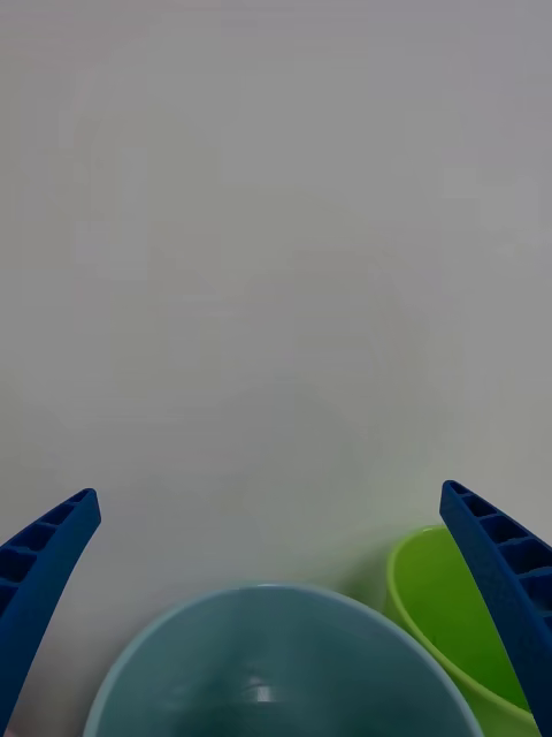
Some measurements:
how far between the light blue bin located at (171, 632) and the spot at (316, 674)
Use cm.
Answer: Best guess: 8.8 centimetres.
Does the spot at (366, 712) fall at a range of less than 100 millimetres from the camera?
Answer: no
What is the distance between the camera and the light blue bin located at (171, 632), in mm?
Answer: Estimated at 236 millimetres.
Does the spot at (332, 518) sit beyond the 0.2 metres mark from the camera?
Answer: yes
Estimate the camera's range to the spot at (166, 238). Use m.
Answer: I'd estimate 0.235 metres.
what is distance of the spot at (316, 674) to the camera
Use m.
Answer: Looks like 0.256 metres.
